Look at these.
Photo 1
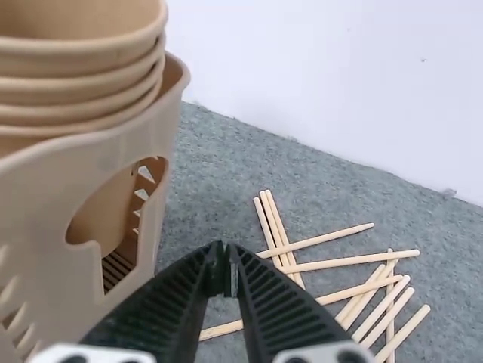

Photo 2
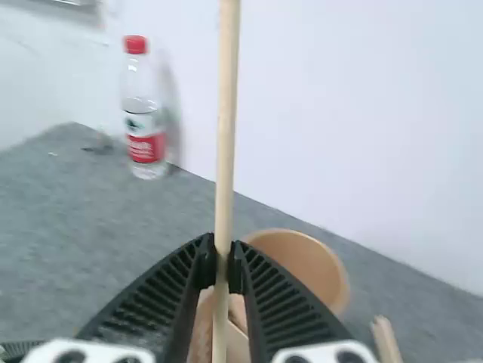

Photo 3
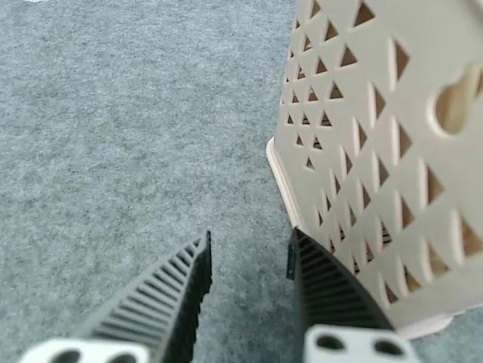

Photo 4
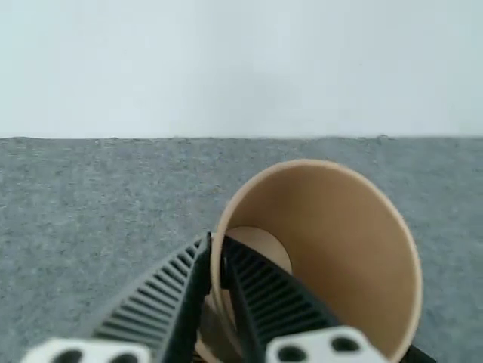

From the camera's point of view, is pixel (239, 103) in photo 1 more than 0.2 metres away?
Yes.
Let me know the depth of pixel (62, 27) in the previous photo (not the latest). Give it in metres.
0.247 metres.
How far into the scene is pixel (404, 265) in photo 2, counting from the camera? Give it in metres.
0.494 metres.
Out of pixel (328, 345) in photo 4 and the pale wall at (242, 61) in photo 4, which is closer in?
Pixel (328, 345) in photo 4.
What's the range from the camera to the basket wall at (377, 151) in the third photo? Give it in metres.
0.104 metres.
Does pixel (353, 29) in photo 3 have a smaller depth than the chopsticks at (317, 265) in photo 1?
Yes.
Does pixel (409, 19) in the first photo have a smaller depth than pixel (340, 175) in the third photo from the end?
Yes.
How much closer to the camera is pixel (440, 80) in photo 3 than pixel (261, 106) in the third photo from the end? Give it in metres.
0.444 metres.
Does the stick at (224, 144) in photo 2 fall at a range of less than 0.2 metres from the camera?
Yes.
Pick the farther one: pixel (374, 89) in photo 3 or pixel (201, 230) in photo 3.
Pixel (201, 230) in photo 3.
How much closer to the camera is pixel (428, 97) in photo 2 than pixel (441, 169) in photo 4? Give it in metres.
0.062 metres.
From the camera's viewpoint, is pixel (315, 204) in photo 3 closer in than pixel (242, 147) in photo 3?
Yes.
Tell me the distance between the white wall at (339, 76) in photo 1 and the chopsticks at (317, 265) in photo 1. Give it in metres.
0.206 metres.
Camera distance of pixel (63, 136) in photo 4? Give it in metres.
0.334 metres.
